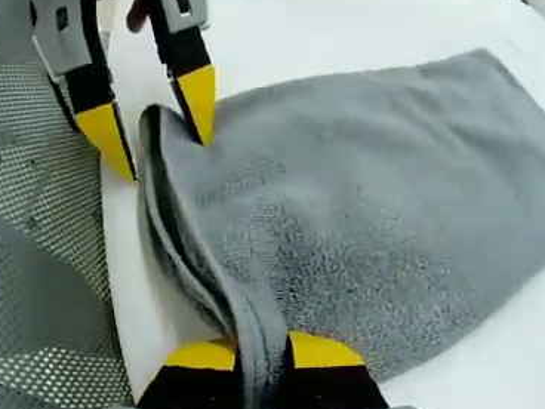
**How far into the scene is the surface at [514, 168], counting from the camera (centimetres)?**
18.1cm

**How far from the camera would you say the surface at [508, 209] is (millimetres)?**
165mm

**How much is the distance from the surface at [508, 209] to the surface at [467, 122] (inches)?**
2.8in

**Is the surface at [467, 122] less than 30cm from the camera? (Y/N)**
Y

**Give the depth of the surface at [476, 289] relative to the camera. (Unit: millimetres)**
139mm

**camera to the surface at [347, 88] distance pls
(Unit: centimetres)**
20.0cm

